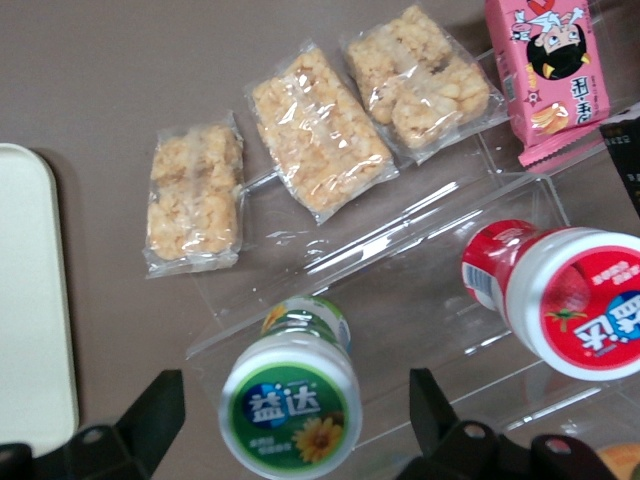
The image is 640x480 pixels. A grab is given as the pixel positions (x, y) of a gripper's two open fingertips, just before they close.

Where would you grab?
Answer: [[145, 206], [258, 207]]

